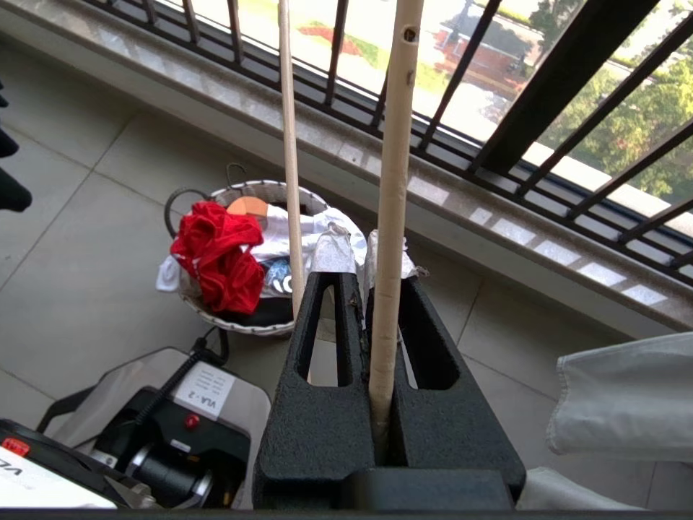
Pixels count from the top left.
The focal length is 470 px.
Figure out whether the garment at <220, 256> or the laundry basket at <259, 195> is nearer the camera.

The garment

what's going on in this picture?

a black gripper is over a tiled balcony floor with a basket of clothes by the railing, and light wooden poles run up through the view.

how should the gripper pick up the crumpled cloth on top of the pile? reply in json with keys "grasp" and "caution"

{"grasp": "pinch a raised fold near the top and lift slowly", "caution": "avoid catching the basket rim or the other clothes"}

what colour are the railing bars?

the railing bars are black.

